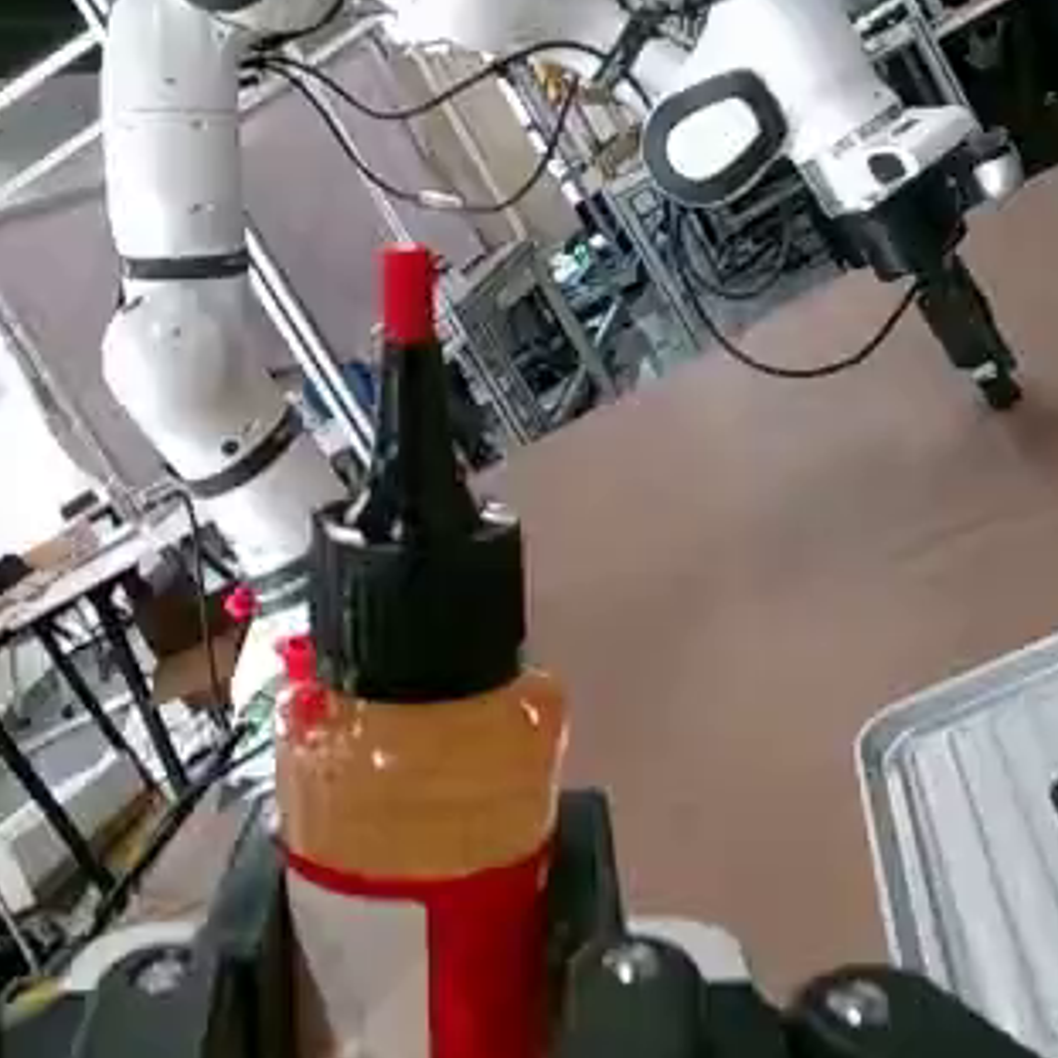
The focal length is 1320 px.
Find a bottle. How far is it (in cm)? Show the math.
Pixel: (420, 750)
Edge pixels: (282, 714), (563, 730)
Span in pixels = sqrt((563 - 282)**2 + (730 - 714)**2) = 281 px
Real span ~ 2.7 cm
Distance = focal length * real span / span in pixels = 1320 * 2.7 / 281 = 12.7 cm
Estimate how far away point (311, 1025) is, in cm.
12.7
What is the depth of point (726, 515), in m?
1.090
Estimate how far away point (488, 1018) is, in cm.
12.2
